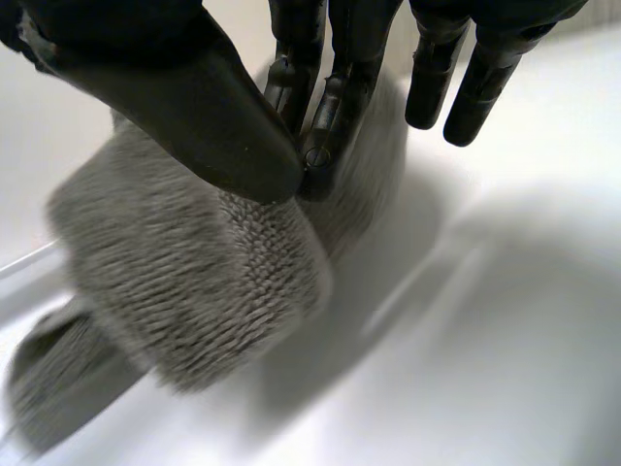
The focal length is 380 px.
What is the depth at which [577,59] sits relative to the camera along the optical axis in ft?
1.48
